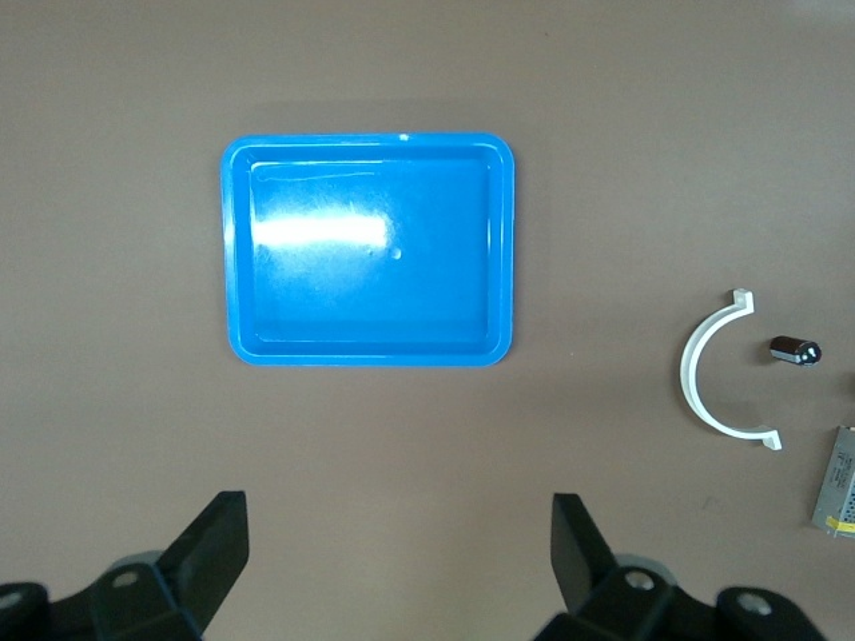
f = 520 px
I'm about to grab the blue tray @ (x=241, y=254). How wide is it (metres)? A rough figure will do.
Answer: 0.33 metres
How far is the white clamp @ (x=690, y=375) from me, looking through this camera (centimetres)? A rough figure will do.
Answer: 61 centimetres
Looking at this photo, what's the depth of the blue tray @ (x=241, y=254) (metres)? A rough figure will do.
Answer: 0.61 metres
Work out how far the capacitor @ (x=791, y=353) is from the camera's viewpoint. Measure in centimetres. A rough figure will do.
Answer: 59 centimetres
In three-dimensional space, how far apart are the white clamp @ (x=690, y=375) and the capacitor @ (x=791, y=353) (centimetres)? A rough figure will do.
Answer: 11 centimetres
